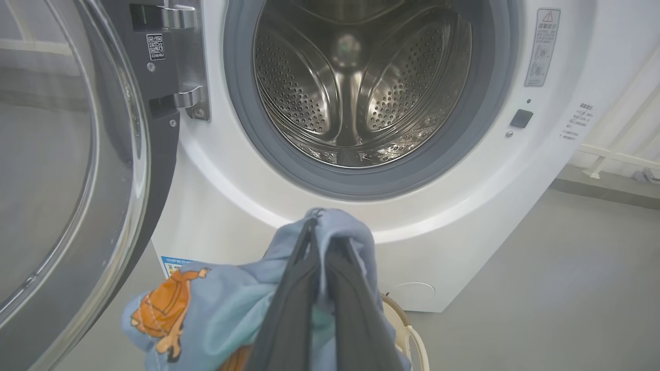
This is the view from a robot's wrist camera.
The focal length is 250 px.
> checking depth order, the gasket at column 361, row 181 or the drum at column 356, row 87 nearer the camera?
The gasket
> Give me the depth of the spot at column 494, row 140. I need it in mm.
322 mm
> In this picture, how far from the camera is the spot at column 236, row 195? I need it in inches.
13.6 in
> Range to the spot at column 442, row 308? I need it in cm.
54.7 cm
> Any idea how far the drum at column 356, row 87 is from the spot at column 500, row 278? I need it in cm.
63.5 cm
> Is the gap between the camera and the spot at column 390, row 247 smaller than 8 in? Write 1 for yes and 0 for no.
0
